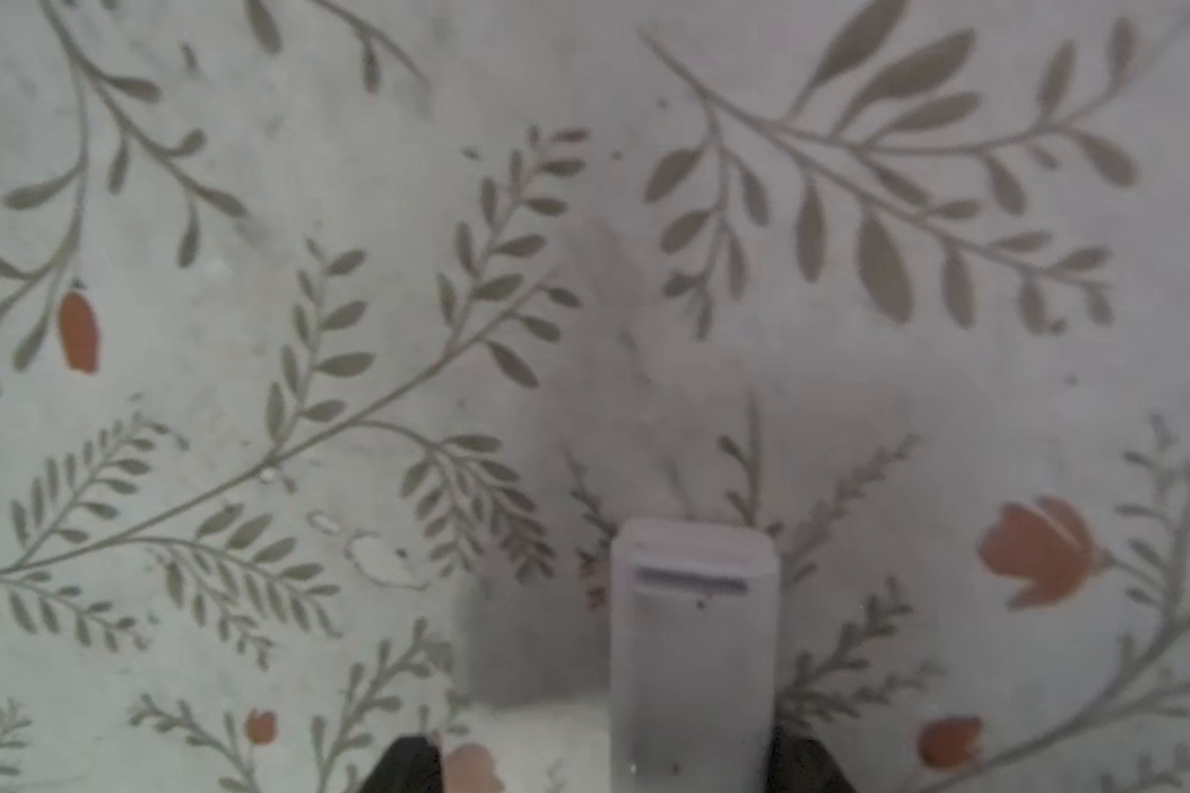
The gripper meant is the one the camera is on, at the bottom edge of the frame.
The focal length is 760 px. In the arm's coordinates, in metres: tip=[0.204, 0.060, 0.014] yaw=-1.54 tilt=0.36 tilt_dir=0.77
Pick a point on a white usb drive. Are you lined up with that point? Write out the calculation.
White usb drive: pixel (689, 702)
Going straight down, the gripper lands at: (608, 787)
Error right in the picture ≈ 0.009 m
Error up in the picture ≈ 0.014 m
Picture right, in the arm's axes = (cos(yaw), sin(yaw)) = (cos(-1.54), sin(-1.54)) = (0.031, -1.000)
Picture up, in the arm's axes = (-sin(yaw), cos(yaw)) = (1.000, 0.031)
Move = error right × picture right + error up × picture up = 0.009 × (0.031, -1.000) + 0.014 × (1.000, 0.031) = (0.014, -0.009) m
Target = tip + move = (0.204, 0.060) + (0.014, -0.009) = (0.218, 0.051) m
Distance to move = √(0.014² + (-0.009)²) = 0.017 m
Lined up (within 0.02 m)? 0.017 < 0.02, so yes
